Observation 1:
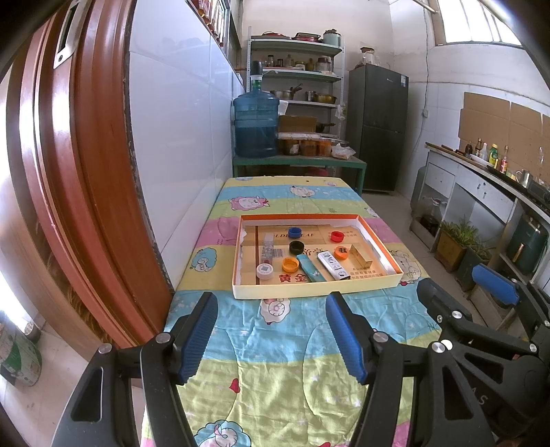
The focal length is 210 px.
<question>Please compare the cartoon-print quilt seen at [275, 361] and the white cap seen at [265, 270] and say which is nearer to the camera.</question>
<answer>Should be the cartoon-print quilt.</answer>
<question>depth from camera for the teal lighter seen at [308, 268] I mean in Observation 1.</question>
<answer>Around 37.0 cm.</answer>
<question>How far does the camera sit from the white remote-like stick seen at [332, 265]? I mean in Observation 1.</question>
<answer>37.7 cm from the camera.</answer>
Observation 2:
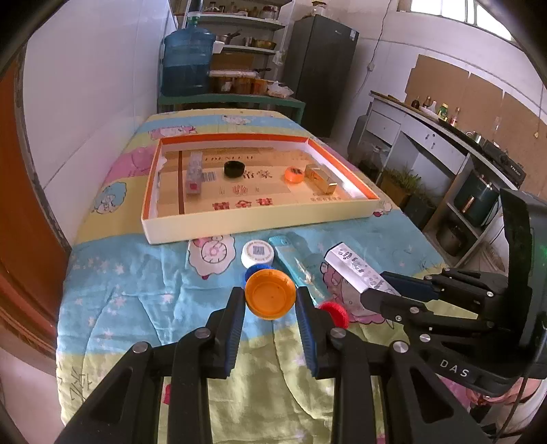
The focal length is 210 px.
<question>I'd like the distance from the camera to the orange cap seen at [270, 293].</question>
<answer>Roughly 12.3 cm.</answer>
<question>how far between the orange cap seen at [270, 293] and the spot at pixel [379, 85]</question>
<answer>Roughly 239.1 cm in a straight line.</answer>
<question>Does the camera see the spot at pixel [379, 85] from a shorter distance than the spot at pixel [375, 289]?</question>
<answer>no</answer>
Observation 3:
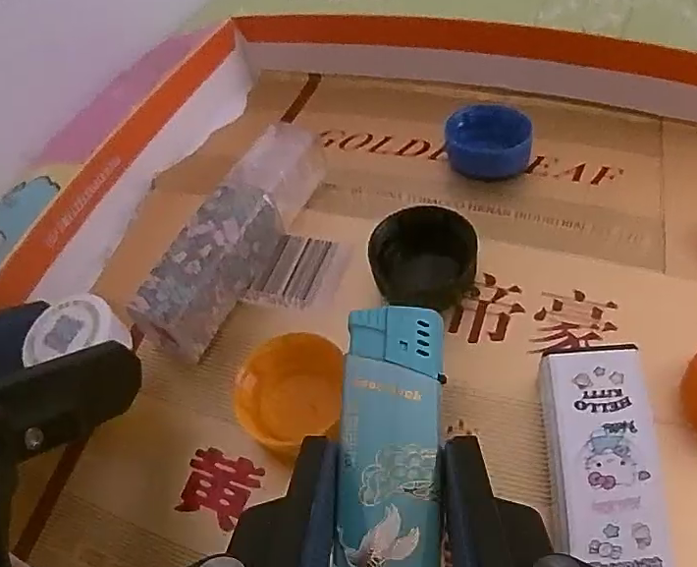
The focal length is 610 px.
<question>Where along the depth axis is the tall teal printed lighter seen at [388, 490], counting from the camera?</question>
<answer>Its depth is about 11.6 cm.</answer>
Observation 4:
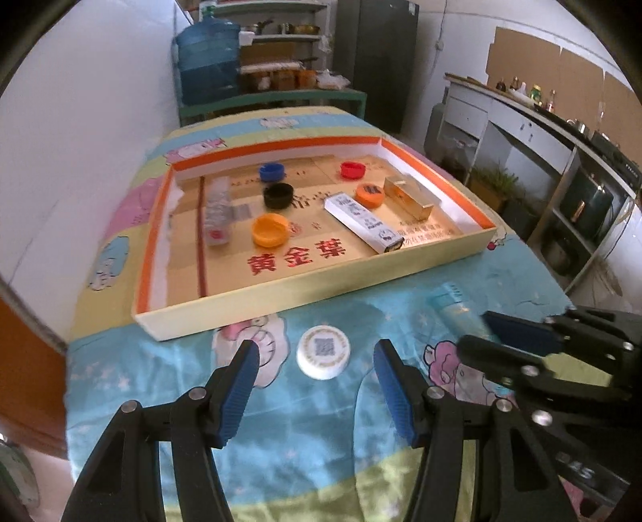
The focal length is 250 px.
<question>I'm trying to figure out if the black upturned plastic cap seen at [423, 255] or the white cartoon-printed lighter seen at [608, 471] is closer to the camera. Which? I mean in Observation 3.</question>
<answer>The white cartoon-printed lighter.</answer>
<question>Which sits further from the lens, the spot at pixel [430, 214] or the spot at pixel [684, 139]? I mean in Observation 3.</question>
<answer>The spot at pixel [684, 139].</answer>
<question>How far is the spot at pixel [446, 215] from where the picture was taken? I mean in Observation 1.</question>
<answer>It's about 109.0 cm away.</answer>
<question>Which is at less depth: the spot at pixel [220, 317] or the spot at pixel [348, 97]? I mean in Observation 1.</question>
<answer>That's the spot at pixel [220, 317].</answer>
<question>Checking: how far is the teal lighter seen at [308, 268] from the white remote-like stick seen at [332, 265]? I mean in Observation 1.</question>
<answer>Looks like 4.7 cm.</answer>
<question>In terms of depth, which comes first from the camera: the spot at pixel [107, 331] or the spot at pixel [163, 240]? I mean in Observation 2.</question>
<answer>Should be the spot at pixel [107, 331].</answer>
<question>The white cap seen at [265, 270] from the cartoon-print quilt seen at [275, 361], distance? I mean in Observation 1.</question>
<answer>approx 16.4 cm</answer>
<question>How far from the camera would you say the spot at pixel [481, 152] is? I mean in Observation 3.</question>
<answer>That's 19.1 cm.</answer>
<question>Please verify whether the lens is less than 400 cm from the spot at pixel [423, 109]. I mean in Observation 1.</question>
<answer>yes</answer>
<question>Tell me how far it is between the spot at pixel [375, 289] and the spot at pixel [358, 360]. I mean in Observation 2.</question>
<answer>They're about 10.8 cm apart.</answer>
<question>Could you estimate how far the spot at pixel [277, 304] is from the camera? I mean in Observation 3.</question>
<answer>I'd say 17.7 cm.</answer>
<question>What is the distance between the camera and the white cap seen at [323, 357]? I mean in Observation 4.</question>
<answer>It's roughly 12.9 cm from the lens.</answer>
